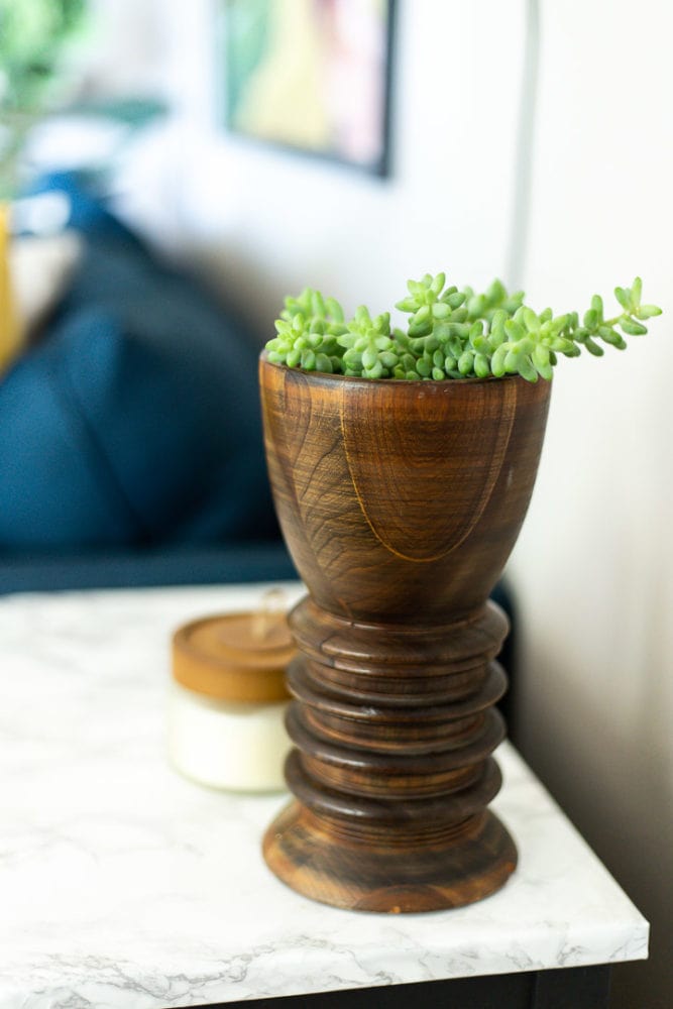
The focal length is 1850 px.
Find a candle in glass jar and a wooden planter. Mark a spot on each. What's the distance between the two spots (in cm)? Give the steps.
Candle in glass jar: at (231, 701), depth ~ 98.1 cm
Wooden planter: at (397, 630), depth ~ 85.5 cm
Offset across the image ~ 9.6 cm
Depth offset = 98.1 - 85.5 = 12.6 cm
Straight-line distance = sqrt(offset across the image**2 + depth offset**2) = sqrt(9.6**2 + 12.6**2) = 15.8 cm
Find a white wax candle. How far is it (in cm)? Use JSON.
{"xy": [227, 741], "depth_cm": 97.9}
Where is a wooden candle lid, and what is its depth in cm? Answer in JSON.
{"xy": [234, 656], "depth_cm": 99.8}
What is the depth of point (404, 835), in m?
0.879
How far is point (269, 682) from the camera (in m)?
0.977
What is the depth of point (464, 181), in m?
1.216
